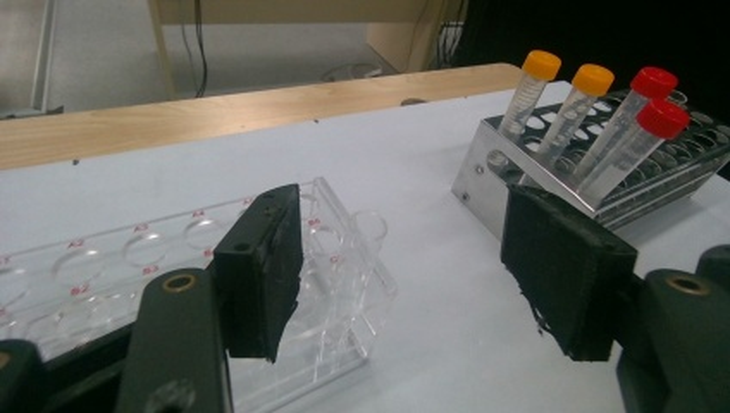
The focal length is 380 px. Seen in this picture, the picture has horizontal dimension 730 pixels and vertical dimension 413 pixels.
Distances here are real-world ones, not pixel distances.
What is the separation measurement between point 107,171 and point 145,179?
0.030 m

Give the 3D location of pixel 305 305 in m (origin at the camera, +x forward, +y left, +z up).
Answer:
(0.154, 0.024, -0.041)

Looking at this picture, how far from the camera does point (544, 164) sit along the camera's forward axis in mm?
248

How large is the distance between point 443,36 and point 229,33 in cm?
117.7

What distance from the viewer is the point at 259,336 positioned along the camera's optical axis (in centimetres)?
7.5

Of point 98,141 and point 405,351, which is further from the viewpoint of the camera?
point 98,141

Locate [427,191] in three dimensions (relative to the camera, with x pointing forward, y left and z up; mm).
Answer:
(323, -55, 13)

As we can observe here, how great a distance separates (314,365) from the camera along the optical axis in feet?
0.655

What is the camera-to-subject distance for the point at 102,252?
15.4 cm

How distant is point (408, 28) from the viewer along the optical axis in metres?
1.751

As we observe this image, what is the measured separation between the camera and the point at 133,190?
0.889 feet

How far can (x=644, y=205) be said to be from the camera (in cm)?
28.9

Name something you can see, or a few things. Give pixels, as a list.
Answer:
- clear acrylic rack [327, 284]

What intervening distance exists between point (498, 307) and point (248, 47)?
210.9 cm

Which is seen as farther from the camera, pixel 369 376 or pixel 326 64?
pixel 326 64

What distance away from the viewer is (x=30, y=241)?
22.9 centimetres

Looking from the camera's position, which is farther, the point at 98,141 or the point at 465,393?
the point at 98,141

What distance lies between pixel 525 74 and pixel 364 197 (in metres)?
0.146
